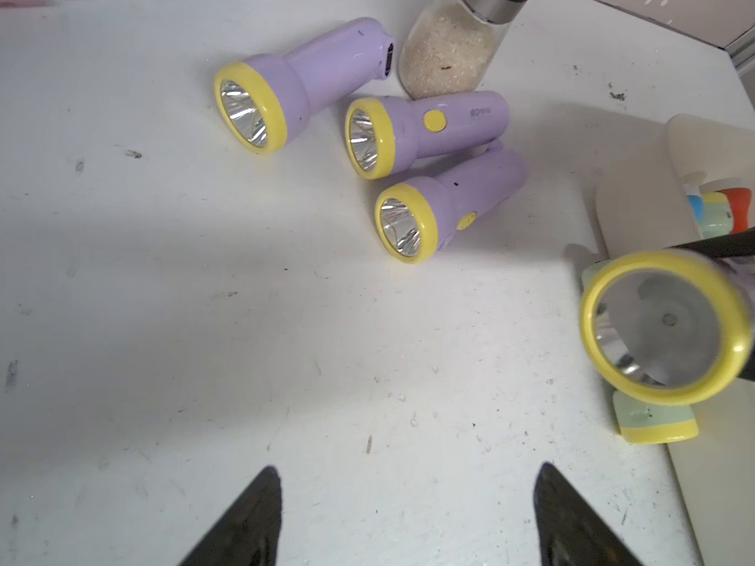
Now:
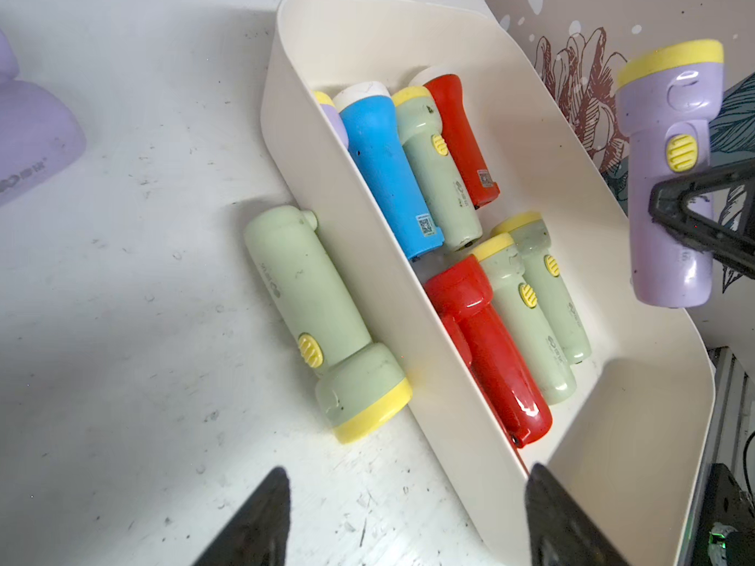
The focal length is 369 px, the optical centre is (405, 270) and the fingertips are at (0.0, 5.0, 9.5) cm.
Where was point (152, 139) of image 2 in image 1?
[533, 188]
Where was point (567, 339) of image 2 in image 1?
out of view
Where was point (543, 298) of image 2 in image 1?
out of view
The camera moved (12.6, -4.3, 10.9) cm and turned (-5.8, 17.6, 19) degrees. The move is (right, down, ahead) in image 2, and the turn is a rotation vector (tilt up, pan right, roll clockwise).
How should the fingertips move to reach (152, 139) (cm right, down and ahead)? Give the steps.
Match in image 1: (533, 188)
Lens distortion: small
Corrected for the turn = (533, 188) rotated by (5.8, -17.6, -19) degrees = (380, 134)
Disparity in x = 380 - 152 = 228 px
Pixels from centre = 380 - 405 = -25 px
Depth = (focal length × move right - pixels from centre × move ahead) / disparity = (369 × 12.6 - (-25) × 10.9) / 228 = (4649.4 - (-272.5)) / 228 = 4921.9 / 228 = 21.6 cm
Right of the camera ≈ -14.9 cm
Down from the camera ≈ -7.2 cm
From the fingertips = (right, down, depth) - fingertips = (-14.9, -7.2, 21.6) - (0.0, 5.0, 9.5) = (-14.9, -12.2, 12.1) cm
Is that point where the fingertips would close? no
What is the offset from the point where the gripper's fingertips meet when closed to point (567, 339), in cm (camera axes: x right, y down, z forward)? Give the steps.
Match in image 1: out of view, so can't triangulate
Depth ≈ 28.8 cm
Right of the camera ≈ 12.7 cm
Down from the camera ≈ 5.1 cm
From the fingertips = (right, down, depth) - fingertips = (12.7, 5.1, 28.8) - (0.0, 5.0, 9.5) = (12.7, 0.1, 19.3) cm
Is that point where the fingertips would close? no
